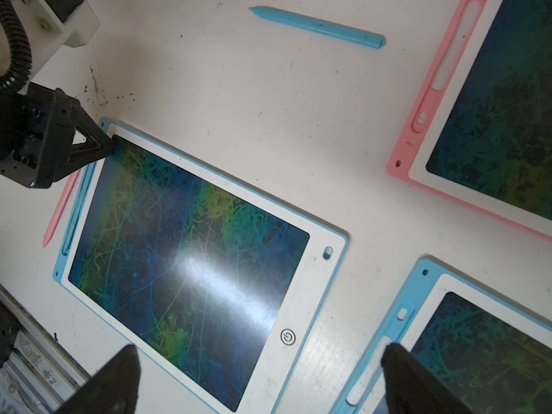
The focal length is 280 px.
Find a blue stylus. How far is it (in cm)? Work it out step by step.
Pixel: (319, 26)
Edge pixels: (249, 8), (384, 43)
Size in the image = sqrt((384 - 249)^2 + (43 - 8)^2) = 139 px
Physical size: about 12.1 cm
Depth = focal length * physical size / size in the image = 280 * 12.1 / 139 = 24.4 cm
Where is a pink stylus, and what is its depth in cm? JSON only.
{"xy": [59, 205], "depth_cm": 33.4}
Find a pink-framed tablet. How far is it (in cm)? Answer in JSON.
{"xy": [523, 138], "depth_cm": 18.5}
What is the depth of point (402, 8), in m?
0.213
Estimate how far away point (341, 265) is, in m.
0.225
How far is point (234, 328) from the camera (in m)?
0.254
